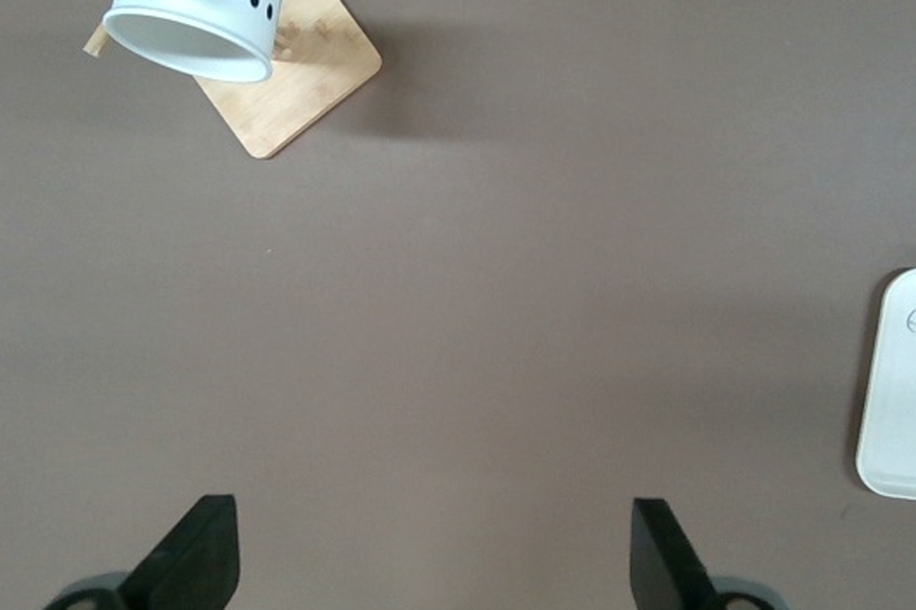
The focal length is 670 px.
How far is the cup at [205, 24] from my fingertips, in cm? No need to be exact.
31
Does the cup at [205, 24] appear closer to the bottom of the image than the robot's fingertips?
no
